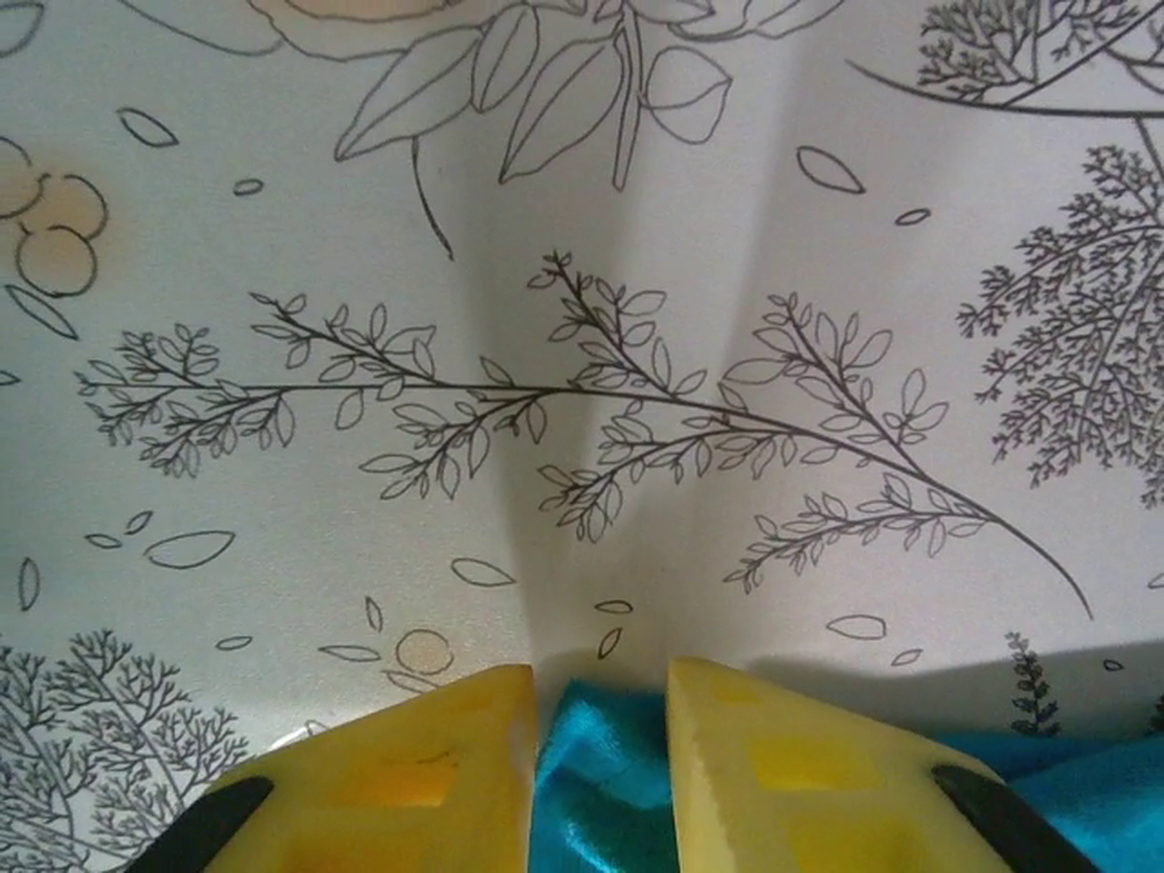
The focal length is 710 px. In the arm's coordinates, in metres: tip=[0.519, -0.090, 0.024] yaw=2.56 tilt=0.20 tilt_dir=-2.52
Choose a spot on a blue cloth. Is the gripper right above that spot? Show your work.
Blue cloth: pixel (604, 819)
Going straight down, the gripper lands at: (600, 688)
Offset right in the picture ≈ 0.000 m
Offset up in the picture ≈ -0.019 m
Picture right, in the arm's axes = (cos(yaw), sin(yaw)) = (cos(2.56), sin(2.56)) = (-0.836, 0.549)
Picture up, in the arm's axes = (-sin(yaw), cos(yaw)) = (-0.549, -0.836)
Move = offset right × picture right + offset up × picture up = 0.000 × (-0.836, 0.549) + (-0.019) × (-0.549, -0.836) = (0.010, 0.016) m
New position = tip + move = (0.519, -0.090) + (0.010, 0.016) = (0.529, -0.074) m
Length of the move = √(0.010² + 0.016²) = 0.019 m
Lined up (within 0.02 m)? 0.019 < 0.02, so yes
